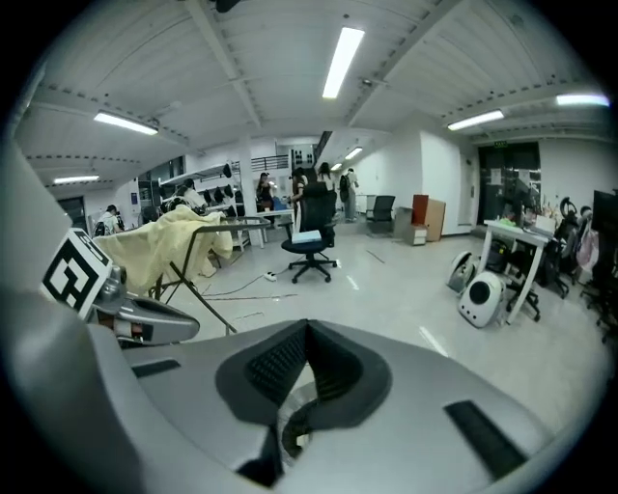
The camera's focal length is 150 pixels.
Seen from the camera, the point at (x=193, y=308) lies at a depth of 1.21 m.
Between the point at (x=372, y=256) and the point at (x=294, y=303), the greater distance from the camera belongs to the point at (x=372, y=256).
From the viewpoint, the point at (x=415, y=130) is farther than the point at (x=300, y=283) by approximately 0.54 m.
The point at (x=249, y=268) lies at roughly 2.09 m from the camera.
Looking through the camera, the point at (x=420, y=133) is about 2.09 m away.
